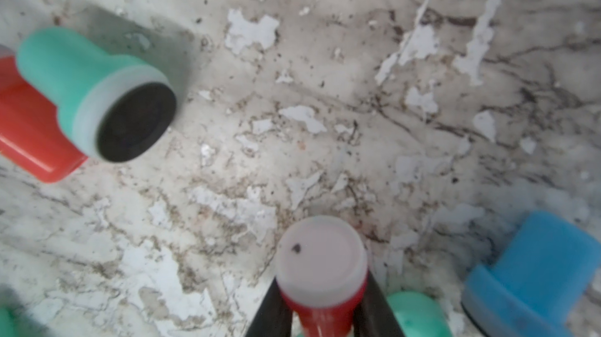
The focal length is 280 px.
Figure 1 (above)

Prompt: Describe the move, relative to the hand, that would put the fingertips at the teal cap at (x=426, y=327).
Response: right: 4 centimetres / down: 1 centimetre / back: 1 centimetre

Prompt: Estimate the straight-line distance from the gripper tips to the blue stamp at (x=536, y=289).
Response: about 6 centimetres

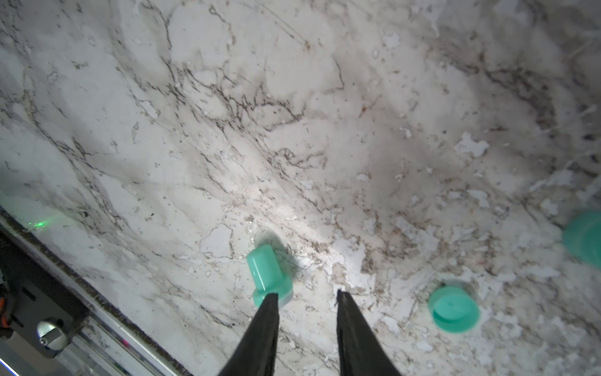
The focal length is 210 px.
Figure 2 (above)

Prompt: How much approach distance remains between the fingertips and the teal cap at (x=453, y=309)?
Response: about 2 centimetres

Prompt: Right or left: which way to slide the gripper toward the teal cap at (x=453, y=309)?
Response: right

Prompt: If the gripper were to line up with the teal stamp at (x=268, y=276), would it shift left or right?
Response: left

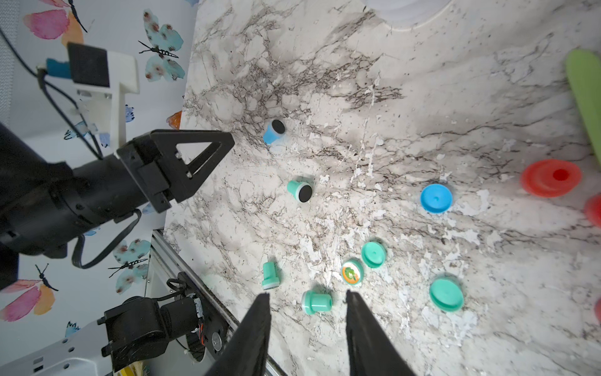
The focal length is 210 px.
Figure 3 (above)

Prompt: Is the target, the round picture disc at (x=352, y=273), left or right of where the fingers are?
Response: right

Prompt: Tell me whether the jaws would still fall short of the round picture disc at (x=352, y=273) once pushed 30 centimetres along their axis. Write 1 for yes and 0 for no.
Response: 0

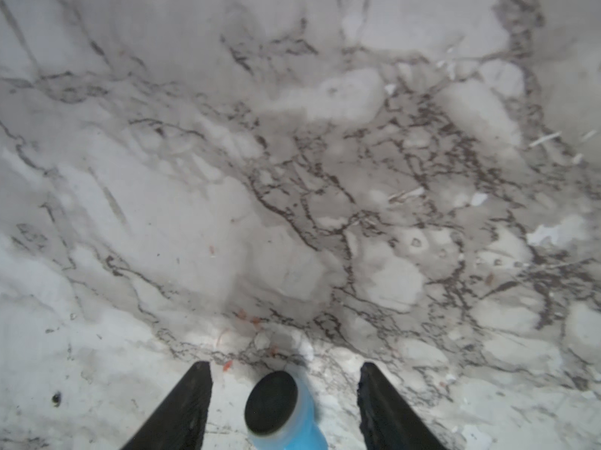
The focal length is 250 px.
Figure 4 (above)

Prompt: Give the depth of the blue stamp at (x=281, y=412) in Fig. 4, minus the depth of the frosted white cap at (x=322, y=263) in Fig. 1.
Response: 2 centimetres

